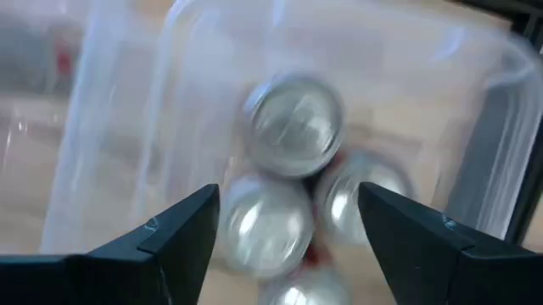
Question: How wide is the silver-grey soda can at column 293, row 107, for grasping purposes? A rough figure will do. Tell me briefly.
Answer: Around 6 centimeters, I'd say.

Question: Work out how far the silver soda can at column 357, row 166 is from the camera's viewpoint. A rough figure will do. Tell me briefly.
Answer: I'd say 16 centimeters.

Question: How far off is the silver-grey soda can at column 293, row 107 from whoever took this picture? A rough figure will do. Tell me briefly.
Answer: About 16 centimeters.

